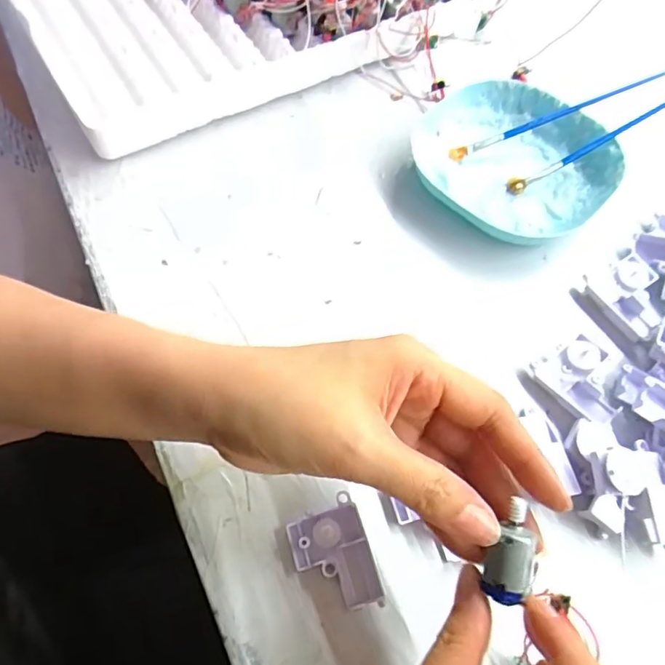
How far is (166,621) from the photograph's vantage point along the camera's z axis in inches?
17.80

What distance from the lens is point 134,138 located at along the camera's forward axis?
1.189ft

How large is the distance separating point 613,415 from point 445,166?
0.20 m

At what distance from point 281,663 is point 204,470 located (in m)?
0.10

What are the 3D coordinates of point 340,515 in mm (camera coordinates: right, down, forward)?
(4, 89, 260)

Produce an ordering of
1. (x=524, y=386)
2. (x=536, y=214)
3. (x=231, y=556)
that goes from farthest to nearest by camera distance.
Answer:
(x=536, y=214) > (x=524, y=386) > (x=231, y=556)

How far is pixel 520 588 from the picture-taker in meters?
0.19

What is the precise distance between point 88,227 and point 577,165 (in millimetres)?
342

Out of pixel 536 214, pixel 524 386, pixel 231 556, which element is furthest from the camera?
pixel 536 214

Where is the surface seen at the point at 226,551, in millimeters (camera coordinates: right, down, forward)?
(-51, 107, 259)

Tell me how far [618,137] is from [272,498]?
0.33 m

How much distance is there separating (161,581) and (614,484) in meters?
0.37

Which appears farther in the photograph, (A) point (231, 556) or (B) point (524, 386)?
(B) point (524, 386)

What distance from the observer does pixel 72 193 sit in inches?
13.80

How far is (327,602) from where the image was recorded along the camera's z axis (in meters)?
0.25

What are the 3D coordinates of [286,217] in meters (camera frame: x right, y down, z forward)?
(-0.031, -0.076, 0.352)

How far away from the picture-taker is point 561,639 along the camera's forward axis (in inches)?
6.98

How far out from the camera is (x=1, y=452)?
513 mm

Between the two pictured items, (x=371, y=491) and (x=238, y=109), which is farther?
(x=238, y=109)

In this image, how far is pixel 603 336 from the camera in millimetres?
335

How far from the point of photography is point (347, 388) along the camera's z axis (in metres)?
0.19

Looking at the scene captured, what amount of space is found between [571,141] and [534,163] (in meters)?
0.03

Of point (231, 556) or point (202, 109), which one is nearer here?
point (231, 556)
